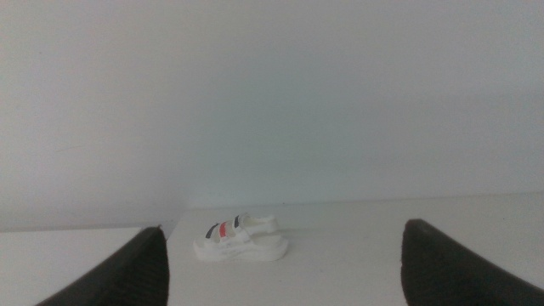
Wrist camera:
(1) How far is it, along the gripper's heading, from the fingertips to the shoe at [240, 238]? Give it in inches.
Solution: about 12.8 in
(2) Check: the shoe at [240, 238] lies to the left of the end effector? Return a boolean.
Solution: true
